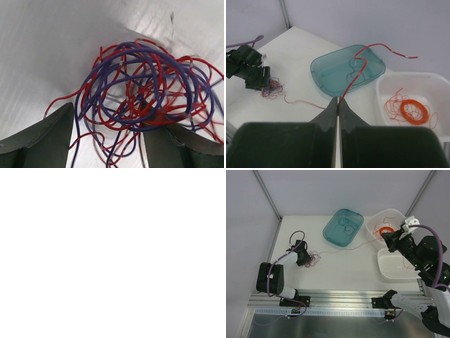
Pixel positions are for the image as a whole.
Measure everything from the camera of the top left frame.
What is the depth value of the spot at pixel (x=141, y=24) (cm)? 13.3 cm.
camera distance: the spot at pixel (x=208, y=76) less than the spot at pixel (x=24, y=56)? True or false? False.
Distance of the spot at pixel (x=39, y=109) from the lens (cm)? 15.2 cm.
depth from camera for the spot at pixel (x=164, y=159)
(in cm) 8.7 cm.
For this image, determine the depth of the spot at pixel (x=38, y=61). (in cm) 13.5 cm.
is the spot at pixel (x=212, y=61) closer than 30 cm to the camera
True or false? True.
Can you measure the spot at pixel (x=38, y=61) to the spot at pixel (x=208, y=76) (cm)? 12.5 cm.
